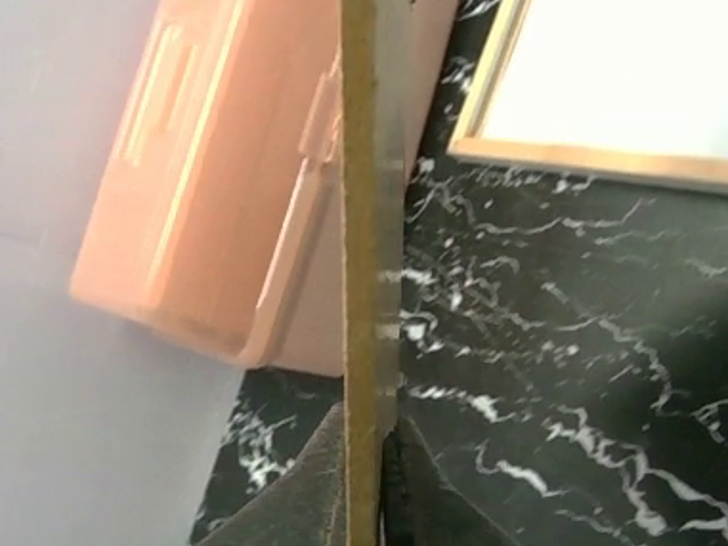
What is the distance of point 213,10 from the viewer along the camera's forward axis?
69.7 centimetres

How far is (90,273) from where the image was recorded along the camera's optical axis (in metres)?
0.733

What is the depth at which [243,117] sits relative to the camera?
66.1cm

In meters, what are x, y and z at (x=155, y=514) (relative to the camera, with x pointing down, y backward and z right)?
(0.262, -0.885, -0.225)

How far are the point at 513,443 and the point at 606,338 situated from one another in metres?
0.101

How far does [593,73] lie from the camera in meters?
0.628

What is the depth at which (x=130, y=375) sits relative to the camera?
855 mm

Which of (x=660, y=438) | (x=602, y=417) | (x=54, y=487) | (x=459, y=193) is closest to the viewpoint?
(x=660, y=438)

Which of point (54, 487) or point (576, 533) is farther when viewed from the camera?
point (54, 487)

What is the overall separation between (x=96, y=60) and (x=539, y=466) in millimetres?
562

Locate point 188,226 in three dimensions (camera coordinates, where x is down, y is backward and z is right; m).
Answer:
(-0.035, -0.641, -0.134)

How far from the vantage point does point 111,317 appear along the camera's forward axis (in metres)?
0.838

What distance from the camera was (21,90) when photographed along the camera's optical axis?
2.546 feet

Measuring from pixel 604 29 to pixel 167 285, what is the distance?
0.385 m

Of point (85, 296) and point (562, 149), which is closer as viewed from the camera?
point (562, 149)

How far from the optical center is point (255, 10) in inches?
26.13

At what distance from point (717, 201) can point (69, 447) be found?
2.117ft

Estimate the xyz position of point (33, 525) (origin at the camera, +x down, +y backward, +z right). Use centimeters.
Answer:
(25.4, -81.8, -33.1)

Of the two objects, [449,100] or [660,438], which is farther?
[449,100]

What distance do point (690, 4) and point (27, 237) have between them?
23.77 inches

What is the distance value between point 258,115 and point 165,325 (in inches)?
7.14

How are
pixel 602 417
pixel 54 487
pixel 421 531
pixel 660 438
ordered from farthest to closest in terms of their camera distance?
pixel 54 487 → pixel 602 417 → pixel 660 438 → pixel 421 531

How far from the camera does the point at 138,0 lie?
82.2cm
